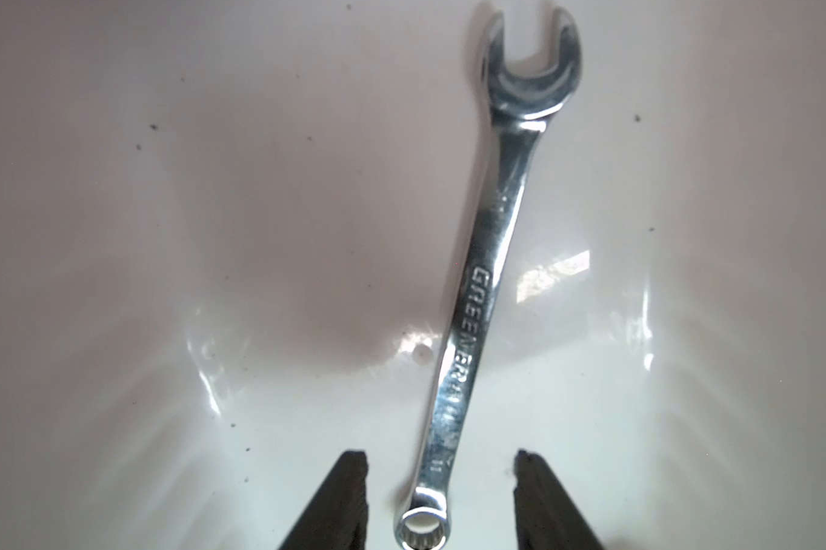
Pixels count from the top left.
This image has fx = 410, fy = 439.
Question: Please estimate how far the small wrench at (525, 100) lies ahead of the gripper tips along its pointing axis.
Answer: 32 mm

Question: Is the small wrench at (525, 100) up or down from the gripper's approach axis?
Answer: up

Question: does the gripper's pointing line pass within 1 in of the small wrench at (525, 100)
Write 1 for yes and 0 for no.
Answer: 0

